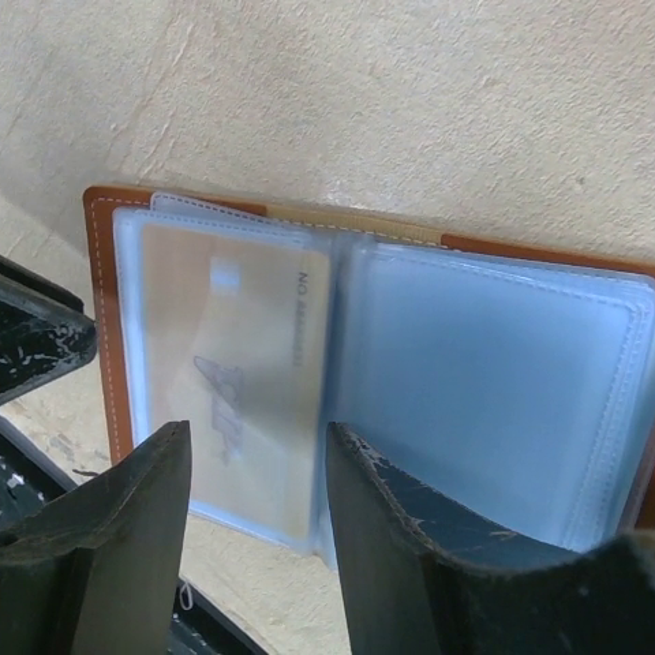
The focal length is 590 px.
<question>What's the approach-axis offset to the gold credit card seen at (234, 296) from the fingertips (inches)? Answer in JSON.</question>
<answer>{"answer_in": 1.1}</answer>
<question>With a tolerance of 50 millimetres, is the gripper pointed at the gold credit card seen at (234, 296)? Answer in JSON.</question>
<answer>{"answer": true}</answer>
